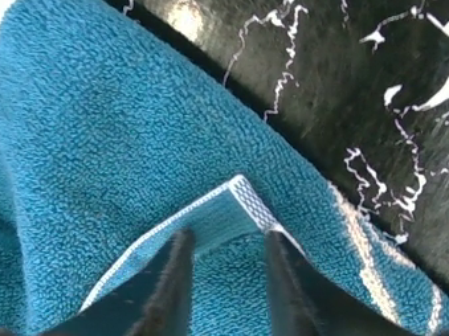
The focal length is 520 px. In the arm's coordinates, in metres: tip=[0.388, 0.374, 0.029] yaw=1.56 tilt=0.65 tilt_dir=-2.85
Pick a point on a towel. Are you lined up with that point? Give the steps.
Towel: pixel (9, 143)
Spot straight below the gripper: (229, 241)
Gap right in the image ≈ -0.059 m
Gap up in the image ≈ 0.029 m
Image right, in the arm's axes = (cos(yaw), sin(yaw)) = (cos(1.56), sin(1.56)) = (0.011, 1.000)
Image up, in the arm's axes = (-sin(yaw), cos(yaw)) = (-1.000, 0.011)
Move = gap right × image right + gap up × image up = -0.059 × (0.011, 1.000) + 0.029 × (-1.000, 0.011) = (-0.030, -0.059) m
New position = tip + move = (0.388, 0.374) + (-0.030, -0.059) = (0.358, 0.315) m
Distance to move = √((-0.030)² + (-0.059)²) = 0.066 m
Lined up (within 0.02 m)? 0.066 ≥ 0.02, so no
